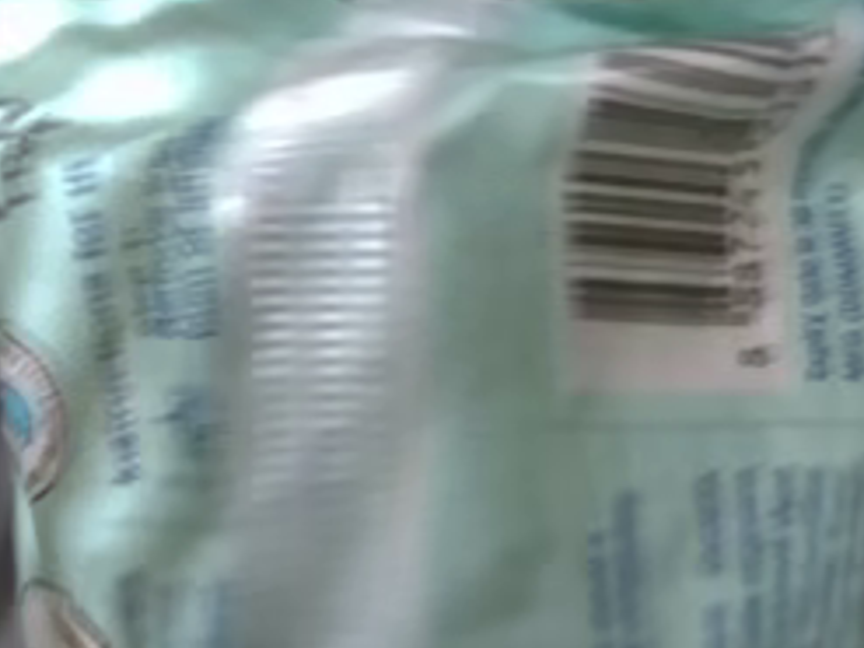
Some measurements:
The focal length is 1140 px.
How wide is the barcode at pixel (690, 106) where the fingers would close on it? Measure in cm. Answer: approximately 1.4 centimeters
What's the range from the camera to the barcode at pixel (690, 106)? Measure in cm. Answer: approximately 8.1 centimeters
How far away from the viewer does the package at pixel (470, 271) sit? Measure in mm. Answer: approximately 77 millimeters
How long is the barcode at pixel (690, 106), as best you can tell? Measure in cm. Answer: approximately 2.1 centimeters
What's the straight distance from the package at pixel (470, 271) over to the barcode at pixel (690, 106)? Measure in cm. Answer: approximately 2.0 centimeters
